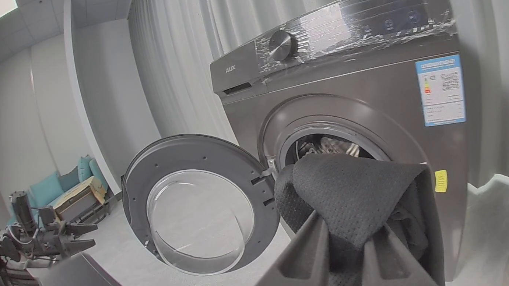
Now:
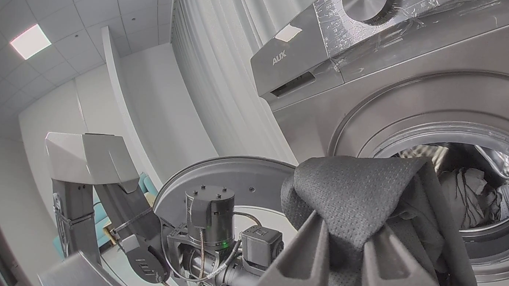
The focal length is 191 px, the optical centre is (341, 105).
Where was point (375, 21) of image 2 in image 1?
[285, 61]
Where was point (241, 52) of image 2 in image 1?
[197, 41]
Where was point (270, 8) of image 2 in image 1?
[231, 7]
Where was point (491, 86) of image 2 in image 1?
[345, 104]
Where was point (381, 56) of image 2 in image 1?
[288, 80]
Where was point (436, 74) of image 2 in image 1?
[316, 94]
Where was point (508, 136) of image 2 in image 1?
[357, 132]
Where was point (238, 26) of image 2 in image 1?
[199, 17]
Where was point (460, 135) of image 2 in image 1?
[330, 130]
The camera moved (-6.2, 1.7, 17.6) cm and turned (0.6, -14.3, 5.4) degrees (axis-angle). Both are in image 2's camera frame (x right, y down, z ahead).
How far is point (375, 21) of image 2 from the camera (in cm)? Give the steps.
In image 1: (285, 61)
Lens distortion: too large to triangulate
Depth by eye ≈ 19.8 cm
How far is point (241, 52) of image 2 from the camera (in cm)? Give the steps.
In image 1: (197, 41)
Lens distortion: too large to triangulate
Depth by eye ≈ 136.1 cm
